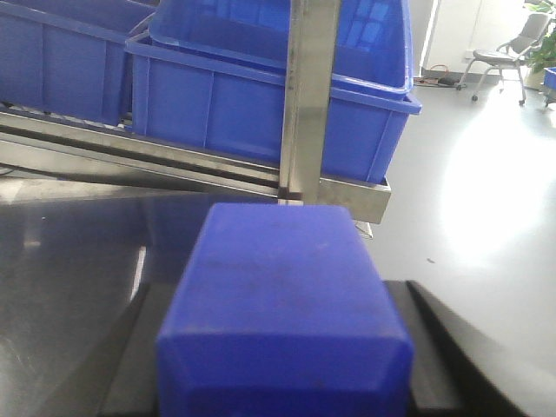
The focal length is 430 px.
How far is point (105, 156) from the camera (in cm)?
69.7
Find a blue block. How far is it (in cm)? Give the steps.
Pixel: (282, 326)
Opposite edges: (168, 310), (394, 310)
Span in pixels = 394 - 168 = 226 px
Physical span: about 4.0 cm
Depth = focal length * physical span / span in pixels = 430 * 4.0 / 226 = 7.6 cm
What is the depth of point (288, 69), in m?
0.600
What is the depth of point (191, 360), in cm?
6.9
